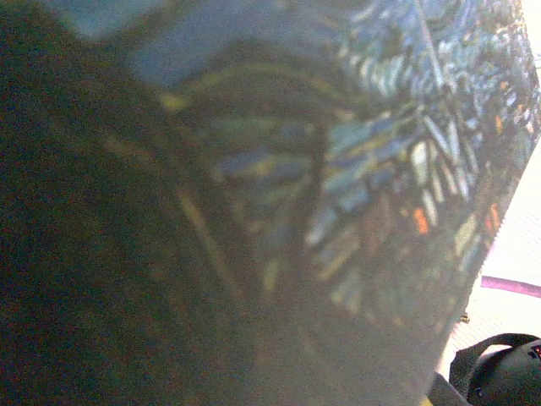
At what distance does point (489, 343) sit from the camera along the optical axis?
21.4 centimetres

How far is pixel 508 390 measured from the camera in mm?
191

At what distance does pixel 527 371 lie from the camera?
19.0 cm

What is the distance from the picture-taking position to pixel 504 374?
0.196 m

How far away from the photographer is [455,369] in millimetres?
211

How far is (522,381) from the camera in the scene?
0.620 ft
